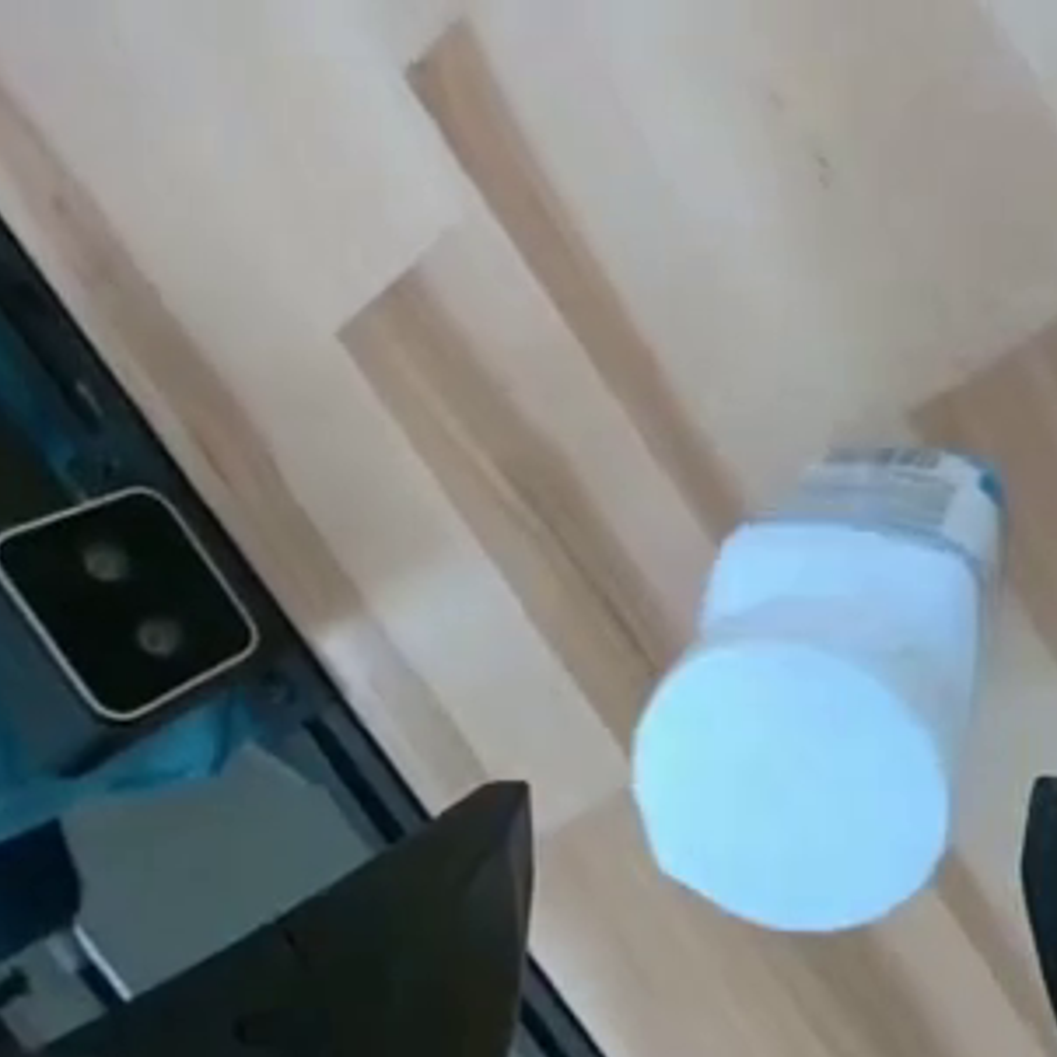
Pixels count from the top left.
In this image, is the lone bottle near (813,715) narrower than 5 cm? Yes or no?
Yes
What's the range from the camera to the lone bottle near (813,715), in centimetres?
13.0 cm
